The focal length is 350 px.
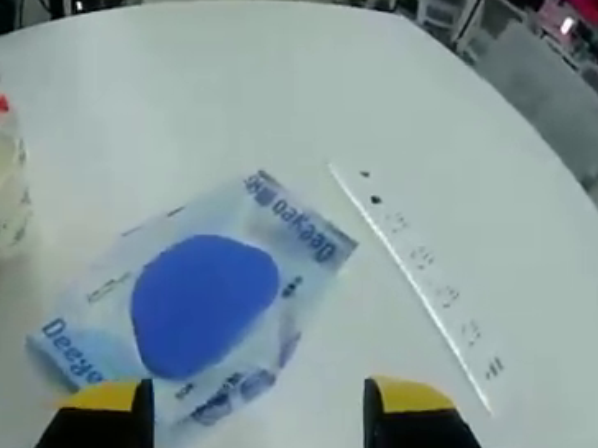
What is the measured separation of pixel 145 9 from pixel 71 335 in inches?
21.21

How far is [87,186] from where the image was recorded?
0.251m

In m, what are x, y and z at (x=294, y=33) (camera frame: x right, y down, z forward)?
(0.001, -0.316, 0.519)

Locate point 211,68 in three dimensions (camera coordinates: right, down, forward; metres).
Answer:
(-0.105, -0.195, 0.393)

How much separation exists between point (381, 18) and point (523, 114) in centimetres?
48.2

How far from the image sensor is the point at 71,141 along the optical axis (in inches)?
10.66

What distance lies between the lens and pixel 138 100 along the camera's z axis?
32.6 centimetres

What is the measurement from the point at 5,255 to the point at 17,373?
84mm

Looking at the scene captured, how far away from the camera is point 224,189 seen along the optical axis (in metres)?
0.267

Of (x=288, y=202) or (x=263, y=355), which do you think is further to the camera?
(x=288, y=202)

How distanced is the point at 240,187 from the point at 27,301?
18.5 cm

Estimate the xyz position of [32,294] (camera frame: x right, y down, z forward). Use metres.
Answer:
(-0.185, 0.050, 0.188)

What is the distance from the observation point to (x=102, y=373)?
16.3 cm

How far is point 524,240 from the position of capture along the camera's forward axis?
15.19 inches

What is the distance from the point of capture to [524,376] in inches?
10.61

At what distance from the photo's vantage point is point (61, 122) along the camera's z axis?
0.280m

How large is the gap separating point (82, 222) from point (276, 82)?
28.5 centimetres

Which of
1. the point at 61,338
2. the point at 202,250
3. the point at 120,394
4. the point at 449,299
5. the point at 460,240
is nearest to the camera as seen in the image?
the point at 120,394

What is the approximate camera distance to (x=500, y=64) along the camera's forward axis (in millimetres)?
826

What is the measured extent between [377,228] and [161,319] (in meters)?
0.202

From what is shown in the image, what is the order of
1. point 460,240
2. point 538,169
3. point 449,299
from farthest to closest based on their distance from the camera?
point 538,169, point 460,240, point 449,299

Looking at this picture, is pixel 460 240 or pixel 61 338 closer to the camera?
pixel 61 338

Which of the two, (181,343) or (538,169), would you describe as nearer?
(181,343)
